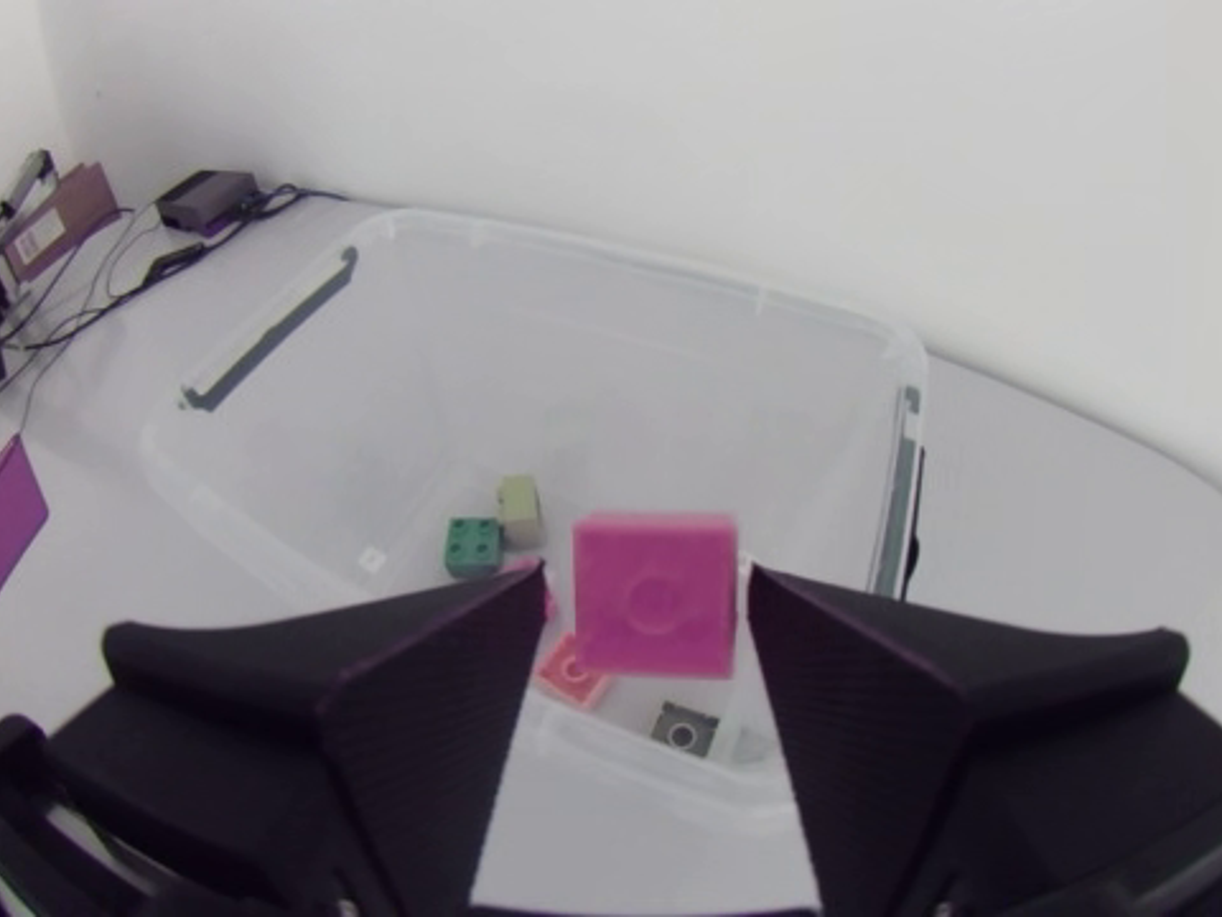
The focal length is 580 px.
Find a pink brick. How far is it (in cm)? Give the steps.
Pixel: (658, 607)
Edge pixels: (574, 596), (737, 596)
Apparent span = 737 − 574 = 163 px
True span ≈ 3.5 cm
Depth = focal length × true span / apparent span = 580 × 3.5 / 163 = 12.5 cm
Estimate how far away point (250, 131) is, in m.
0.669
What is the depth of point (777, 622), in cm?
10.5
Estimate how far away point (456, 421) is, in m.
0.363
